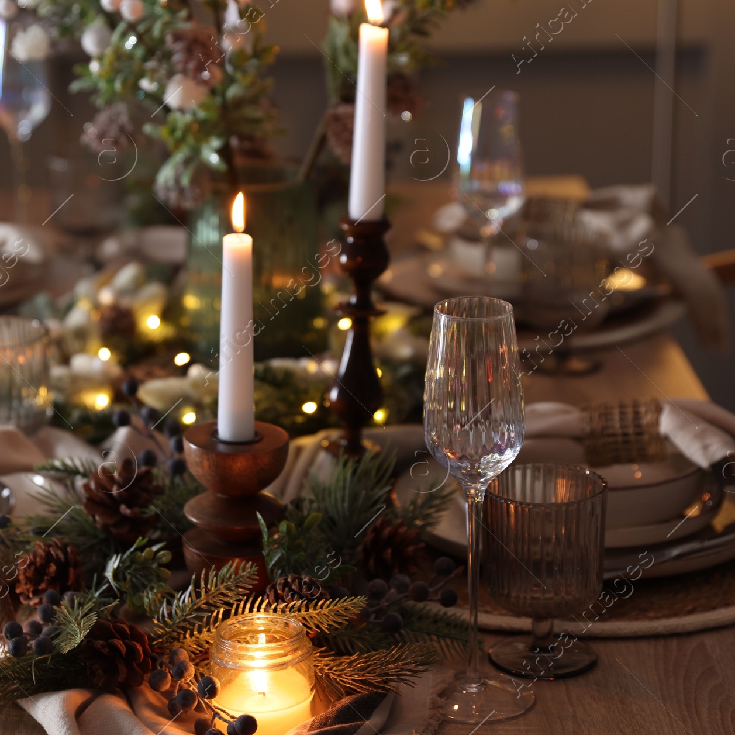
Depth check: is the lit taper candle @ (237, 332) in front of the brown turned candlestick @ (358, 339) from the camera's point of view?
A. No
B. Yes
B. Yes
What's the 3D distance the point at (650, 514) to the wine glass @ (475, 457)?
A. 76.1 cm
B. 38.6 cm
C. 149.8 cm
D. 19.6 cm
D. 19.6 cm
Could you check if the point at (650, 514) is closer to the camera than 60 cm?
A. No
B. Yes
A. No
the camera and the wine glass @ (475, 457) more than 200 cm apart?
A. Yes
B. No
B. No
